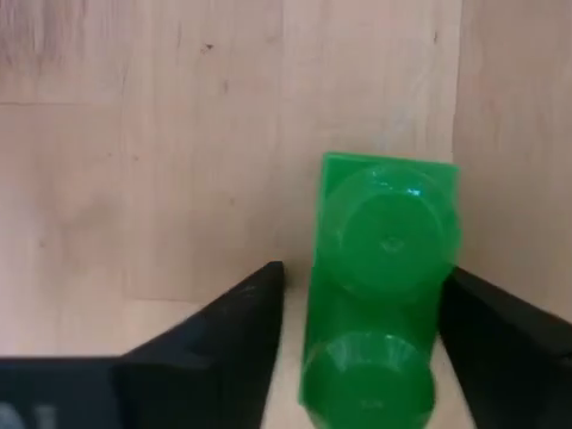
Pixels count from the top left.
[request] The green block at [383, 286] and pixel [498, 262]: which is further from the camera?
[reply] pixel [498, 262]
[request] Are the camera and pixel [391, 360] separated by more than 40mm? Reply YES or NO.
[reply] YES.
[request] whats closer to the camera pixel [209, 389] or pixel [524, 234]
[reply] pixel [209, 389]
[request] Quick one: depth of pixel [6, 17] (mm)?
[reply] 115
[request] How far away does pixel [95, 323] sit from the point where this was shot (mm)?
[reply] 120
[request] So how far away from us is pixel [92, 161] in this picture (mm)?
[reply] 115
